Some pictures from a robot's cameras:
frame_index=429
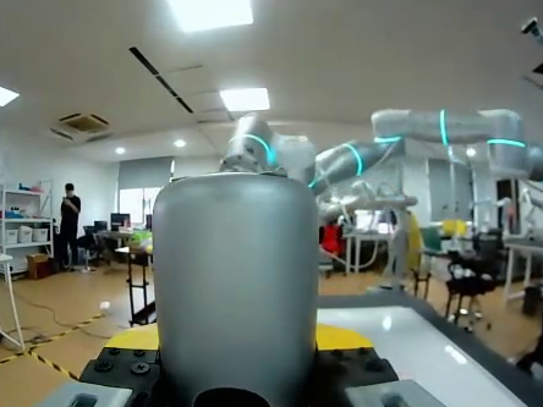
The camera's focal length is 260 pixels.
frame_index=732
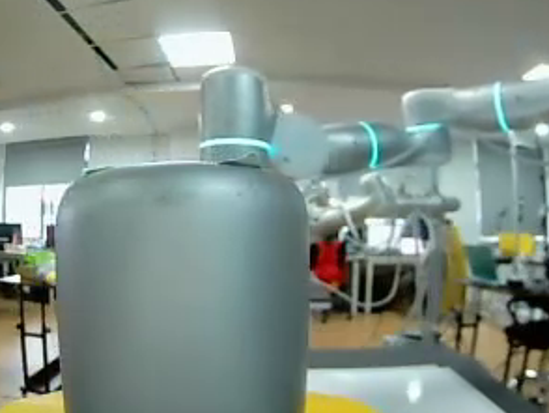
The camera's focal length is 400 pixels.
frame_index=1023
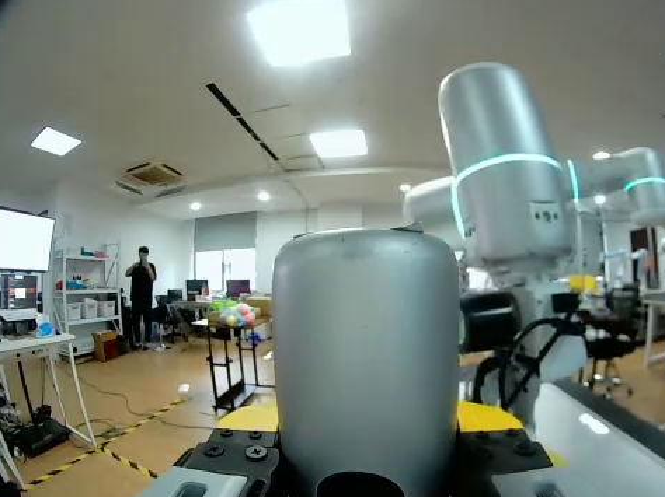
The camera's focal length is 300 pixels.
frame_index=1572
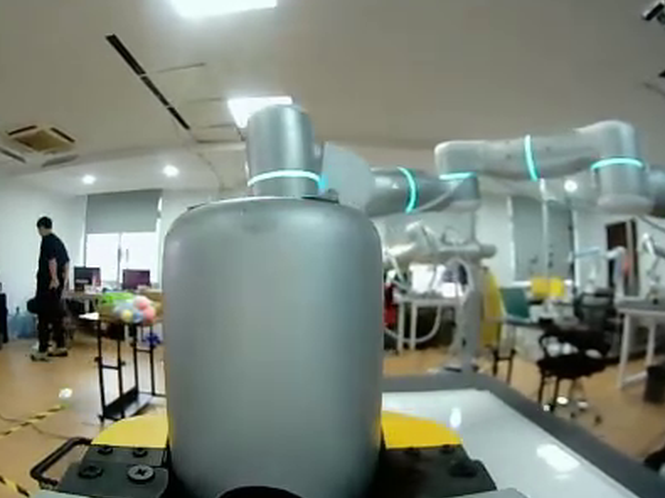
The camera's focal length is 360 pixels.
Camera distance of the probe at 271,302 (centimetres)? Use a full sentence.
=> Looking through the camera, the probe at 271,302 is about 6.5 cm away.
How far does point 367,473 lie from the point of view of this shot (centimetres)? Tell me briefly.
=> From the lens, point 367,473 is about 7.1 cm away.
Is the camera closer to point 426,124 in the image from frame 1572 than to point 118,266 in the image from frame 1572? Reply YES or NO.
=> YES.
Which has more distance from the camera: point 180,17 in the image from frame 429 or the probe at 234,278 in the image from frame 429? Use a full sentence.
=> Of the probe at 234,278 in the image from frame 429 and point 180,17 in the image from frame 429, the more remote from the camera is point 180,17 in the image from frame 429.
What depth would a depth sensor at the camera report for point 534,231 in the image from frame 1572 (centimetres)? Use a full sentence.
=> Measured from the camera, point 534,231 in the image from frame 1572 is 467.7 cm away.
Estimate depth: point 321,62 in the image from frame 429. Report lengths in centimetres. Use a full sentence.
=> Seen from the camera, point 321,62 in the image from frame 429 lies at a depth of 244.7 cm.
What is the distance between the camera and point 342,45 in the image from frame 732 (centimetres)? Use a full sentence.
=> Looking through the camera, point 342,45 in the image from frame 732 is about 327.6 cm away.
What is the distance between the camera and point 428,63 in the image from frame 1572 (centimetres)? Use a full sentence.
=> The distance between the camera and point 428,63 in the image from frame 1572 comes out to 247.2 cm.
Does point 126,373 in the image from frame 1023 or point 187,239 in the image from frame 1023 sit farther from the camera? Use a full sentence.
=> Of the two, point 126,373 in the image from frame 1023 and point 187,239 in the image from frame 1023, the farther is point 187,239 in the image from frame 1023.
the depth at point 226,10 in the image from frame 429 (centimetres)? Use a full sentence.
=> Along the camera's viewing axis, point 226,10 in the image from frame 429 is 154.9 cm out.
